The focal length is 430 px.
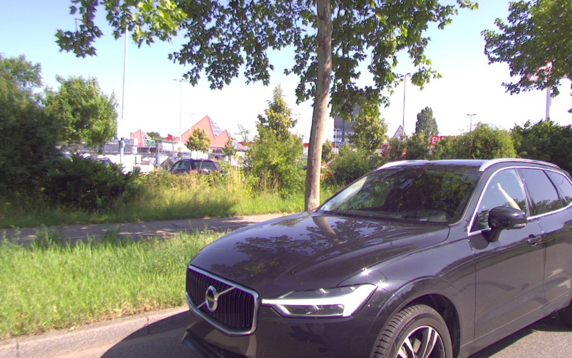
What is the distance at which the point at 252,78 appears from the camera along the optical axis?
9.57 m

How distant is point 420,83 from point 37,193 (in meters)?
10.3

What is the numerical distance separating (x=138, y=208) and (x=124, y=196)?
2.09 feet

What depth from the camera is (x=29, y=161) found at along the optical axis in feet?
39.6

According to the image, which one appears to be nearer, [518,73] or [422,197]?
[422,197]

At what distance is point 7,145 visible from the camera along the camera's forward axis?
11.6 m

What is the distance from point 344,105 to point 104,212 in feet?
23.6

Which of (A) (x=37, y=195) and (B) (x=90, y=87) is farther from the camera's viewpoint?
(B) (x=90, y=87)

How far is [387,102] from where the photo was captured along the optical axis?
9379mm

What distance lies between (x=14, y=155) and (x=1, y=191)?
1.02 metres

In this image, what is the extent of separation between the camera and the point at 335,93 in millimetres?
9885

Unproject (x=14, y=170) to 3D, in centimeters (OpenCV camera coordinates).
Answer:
(-706, -21, 1167)

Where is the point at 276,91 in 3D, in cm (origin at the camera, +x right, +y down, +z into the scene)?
(-55, -503, 2568)

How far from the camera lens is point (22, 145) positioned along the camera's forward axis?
1178 cm

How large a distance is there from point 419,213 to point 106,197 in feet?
34.8

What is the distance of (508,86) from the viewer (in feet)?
56.9

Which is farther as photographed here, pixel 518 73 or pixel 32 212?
pixel 518 73

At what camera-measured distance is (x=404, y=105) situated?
162 feet

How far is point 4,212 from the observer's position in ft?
36.7

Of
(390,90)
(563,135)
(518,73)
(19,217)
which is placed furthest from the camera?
(563,135)

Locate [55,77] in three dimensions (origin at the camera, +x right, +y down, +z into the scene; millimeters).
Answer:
(-16271, -6938, 31445)

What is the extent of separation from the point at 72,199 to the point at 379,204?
33.9 ft

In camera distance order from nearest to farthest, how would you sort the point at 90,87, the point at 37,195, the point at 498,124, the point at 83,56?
the point at 83,56, the point at 37,195, the point at 498,124, the point at 90,87
